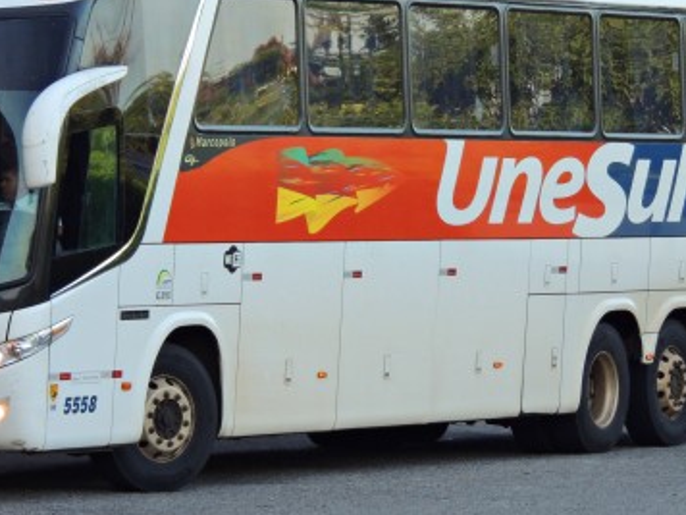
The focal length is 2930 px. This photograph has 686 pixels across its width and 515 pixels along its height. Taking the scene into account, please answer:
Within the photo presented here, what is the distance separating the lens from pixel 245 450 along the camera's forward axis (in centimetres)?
2147

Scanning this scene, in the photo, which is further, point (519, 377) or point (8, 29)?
point (519, 377)

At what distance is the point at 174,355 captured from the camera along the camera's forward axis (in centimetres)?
1686

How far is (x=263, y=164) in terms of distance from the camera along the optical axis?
1757 cm

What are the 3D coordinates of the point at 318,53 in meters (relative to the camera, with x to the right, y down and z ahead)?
(-0.15, -1.27, 18.11)

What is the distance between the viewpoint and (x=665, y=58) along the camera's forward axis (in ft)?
71.2

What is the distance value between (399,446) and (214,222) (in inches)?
202

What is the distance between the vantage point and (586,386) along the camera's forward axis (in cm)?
2089

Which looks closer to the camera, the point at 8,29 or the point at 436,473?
the point at 8,29

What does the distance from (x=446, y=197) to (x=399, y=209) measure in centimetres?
50

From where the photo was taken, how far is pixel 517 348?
19959 mm

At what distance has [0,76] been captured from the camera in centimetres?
1588

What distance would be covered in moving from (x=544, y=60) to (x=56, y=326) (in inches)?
224

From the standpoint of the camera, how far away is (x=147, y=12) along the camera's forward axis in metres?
16.6

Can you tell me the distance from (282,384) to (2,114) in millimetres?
2946

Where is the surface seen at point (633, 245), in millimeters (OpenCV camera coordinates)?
(2093, -84, 21216)

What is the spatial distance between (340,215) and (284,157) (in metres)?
0.73

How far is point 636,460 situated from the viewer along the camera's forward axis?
2047cm

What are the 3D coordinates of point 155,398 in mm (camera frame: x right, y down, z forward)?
(-1073, 804, 16706)

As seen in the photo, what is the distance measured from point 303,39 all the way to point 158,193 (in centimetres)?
188
